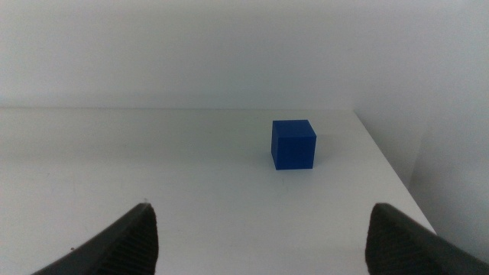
Measure how far the blue cube is from the gripper's fingertips. Report lengths in cm. Just the number.

33.8

